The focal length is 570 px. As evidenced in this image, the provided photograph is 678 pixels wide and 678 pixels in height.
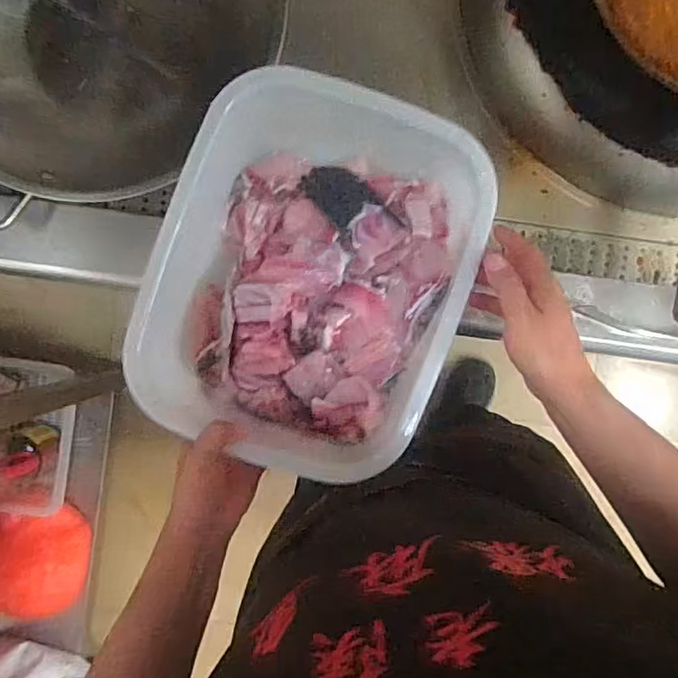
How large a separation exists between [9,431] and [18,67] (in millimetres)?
734

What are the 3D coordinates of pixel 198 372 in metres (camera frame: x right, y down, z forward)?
(-0.143, 0.034, 0.582)

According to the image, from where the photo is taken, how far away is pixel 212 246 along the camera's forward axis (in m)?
0.583

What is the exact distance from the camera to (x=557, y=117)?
0.628 m

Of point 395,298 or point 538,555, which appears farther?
point 395,298

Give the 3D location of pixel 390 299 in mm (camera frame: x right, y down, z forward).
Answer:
(49, -38, 552)

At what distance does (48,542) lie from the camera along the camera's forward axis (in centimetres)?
120.4

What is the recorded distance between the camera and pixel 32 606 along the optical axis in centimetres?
118.3

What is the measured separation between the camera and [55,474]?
1.205 meters

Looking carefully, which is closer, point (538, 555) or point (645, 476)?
point (538, 555)

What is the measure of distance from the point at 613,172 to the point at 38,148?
26.01 inches

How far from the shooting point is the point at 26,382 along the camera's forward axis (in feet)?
3.922

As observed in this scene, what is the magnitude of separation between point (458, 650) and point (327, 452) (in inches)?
12.72

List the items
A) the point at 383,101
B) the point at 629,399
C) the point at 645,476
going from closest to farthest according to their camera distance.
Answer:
the point at 645,476 < the point at 383,101 < the point at 629,399

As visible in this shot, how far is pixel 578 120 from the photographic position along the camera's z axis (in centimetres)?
62.0

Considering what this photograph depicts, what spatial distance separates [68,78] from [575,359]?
63.7 cm

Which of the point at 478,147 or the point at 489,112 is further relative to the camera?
the point at 489,112

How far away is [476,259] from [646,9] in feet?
1.122

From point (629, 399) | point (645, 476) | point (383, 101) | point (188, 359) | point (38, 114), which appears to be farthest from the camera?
point (629, 399)

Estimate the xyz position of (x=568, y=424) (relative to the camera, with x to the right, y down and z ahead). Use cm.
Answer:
(16.8, 6.2, 41.8)

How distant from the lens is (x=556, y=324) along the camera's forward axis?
0.437m

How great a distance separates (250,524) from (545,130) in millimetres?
525

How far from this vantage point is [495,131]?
675 mm
